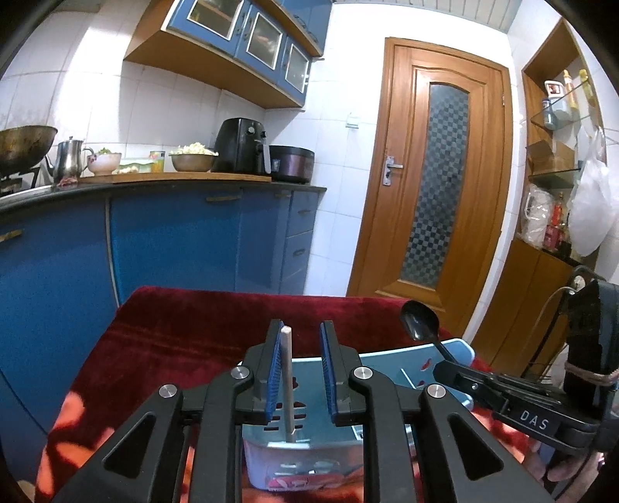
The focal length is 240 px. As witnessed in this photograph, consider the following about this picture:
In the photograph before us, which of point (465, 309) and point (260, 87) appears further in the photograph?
point (465, 309)

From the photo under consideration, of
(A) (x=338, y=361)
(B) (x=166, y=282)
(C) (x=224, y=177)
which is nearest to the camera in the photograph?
(A) (x=338, y=361)

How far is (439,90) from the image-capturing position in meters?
0.978

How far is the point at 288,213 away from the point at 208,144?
0.605 meters

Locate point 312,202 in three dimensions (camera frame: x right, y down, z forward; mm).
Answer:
(50, -370, 1375)

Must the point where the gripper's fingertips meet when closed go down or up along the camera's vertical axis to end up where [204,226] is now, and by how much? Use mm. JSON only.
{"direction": "up", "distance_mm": 147}

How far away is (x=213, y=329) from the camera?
0.313 m

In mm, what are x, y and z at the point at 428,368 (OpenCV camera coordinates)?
(113, 94, 182)

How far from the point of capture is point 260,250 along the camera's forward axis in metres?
0.990

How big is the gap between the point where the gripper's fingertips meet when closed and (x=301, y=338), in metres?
0.213

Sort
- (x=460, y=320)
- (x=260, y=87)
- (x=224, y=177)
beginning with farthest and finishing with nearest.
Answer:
(x=460, y=320) → (x=260, y=87) → (x=224, y=177)

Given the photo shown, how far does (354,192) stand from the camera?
1.375 m

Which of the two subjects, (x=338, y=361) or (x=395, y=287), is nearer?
(x=338, y=361)

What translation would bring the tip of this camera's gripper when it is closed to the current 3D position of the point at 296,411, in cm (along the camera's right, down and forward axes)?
(-0.6, 7.8, 2.9)

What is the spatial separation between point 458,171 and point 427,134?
0.910ft

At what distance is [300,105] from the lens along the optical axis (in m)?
1.283

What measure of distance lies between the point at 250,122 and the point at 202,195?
22.41 inches

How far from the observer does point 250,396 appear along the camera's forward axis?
0.069m

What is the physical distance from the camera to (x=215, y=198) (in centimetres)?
64.4

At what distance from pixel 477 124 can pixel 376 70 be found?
0.702 meters

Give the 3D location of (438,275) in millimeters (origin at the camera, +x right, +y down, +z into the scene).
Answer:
(828, 65, 1306)

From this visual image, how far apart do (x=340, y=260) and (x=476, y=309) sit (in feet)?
3.174

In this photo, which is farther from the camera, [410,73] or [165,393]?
[410,73]

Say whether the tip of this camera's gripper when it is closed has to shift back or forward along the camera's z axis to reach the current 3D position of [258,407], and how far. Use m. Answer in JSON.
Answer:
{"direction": "back", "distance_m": 0.066}

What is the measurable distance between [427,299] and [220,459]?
1.545m

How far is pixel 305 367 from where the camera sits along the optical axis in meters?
0.147

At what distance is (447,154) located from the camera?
1.094 meters
